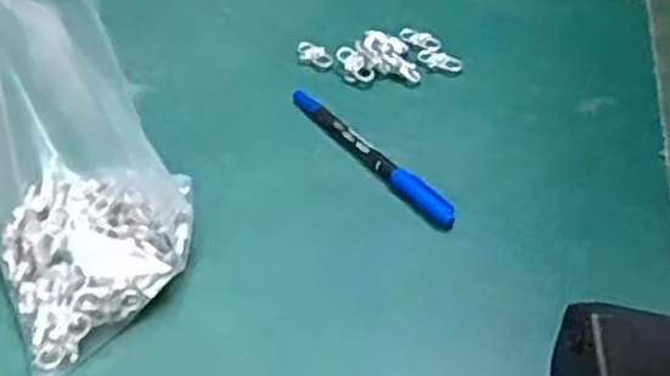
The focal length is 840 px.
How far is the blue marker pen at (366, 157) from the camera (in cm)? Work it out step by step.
Opposite edges: (294, 91), (453, 224)
True size across the line of sight ~ 12.0 cm
Apparent size = sqrt((453 - 294)**2 + (224 - 91)**2) = 207 px
Distance = focal length * true size / apparent size = 840 * 12.0 / 207 = 48.7 cm
